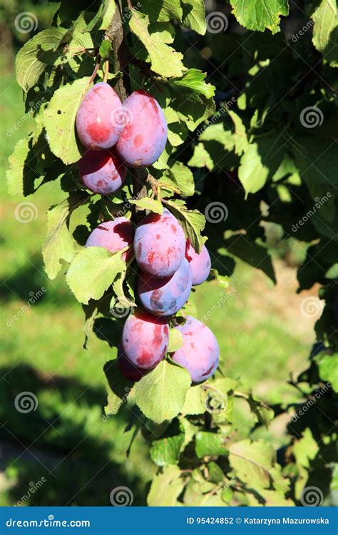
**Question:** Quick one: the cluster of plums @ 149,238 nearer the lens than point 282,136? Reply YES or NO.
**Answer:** YES

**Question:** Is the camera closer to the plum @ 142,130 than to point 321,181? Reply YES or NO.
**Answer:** YES

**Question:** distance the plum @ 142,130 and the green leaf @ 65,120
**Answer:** 48 millimetres

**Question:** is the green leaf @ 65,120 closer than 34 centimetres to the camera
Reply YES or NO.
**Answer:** NO

